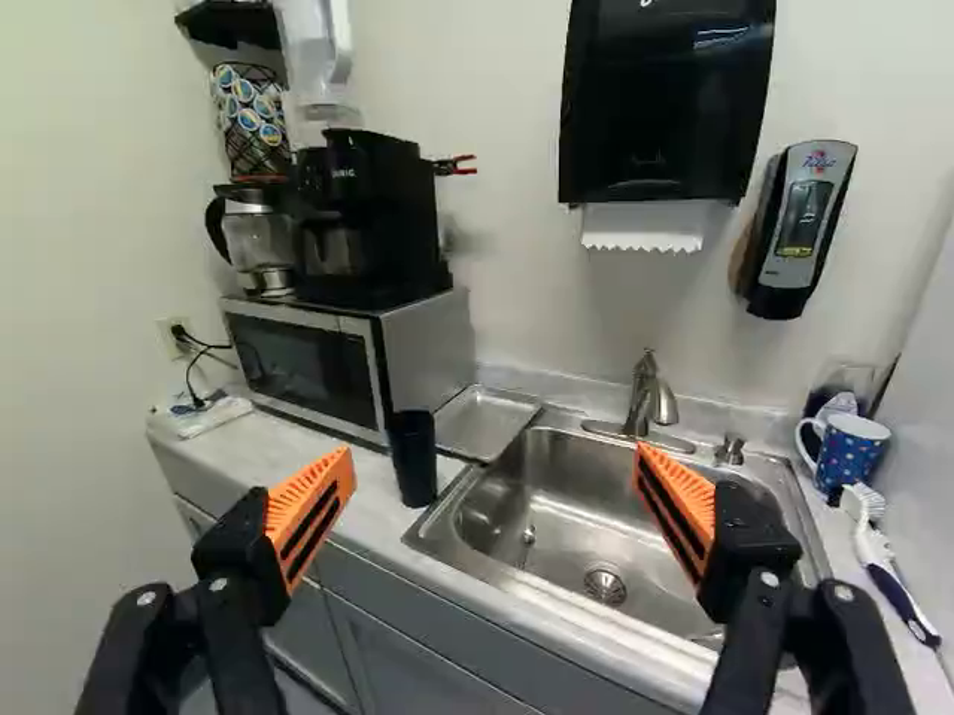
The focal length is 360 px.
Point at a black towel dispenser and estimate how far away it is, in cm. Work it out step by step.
Pixel: (664, 105)
Endpoints: (561, 103), (765, 103)
Apparent size = 765 - 561 = 204 px
Physical size: about 26.9 cm
Depth = focal length * physical size / apparent size = 360 * 26.9 / 204 = 47.5 cm
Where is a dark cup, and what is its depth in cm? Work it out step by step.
Pixel: (412, 456)
Endpoints: (410, 410), (415, 506)
Apparent size = sqrt((415 - 410)^2 + (506 - 410)^2) = 96 px
Physical size: about 16.6 cm
Depth = focal length * physical size / apparent size = 360 * 16.6 / 96 = 62.3 cm
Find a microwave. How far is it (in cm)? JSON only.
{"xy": [306, 365], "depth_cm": 75.1}
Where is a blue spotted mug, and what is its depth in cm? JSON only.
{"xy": [851, 450], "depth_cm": 57.8}
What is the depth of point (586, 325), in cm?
86.8
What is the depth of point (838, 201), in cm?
53.6
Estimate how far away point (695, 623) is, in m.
0.631
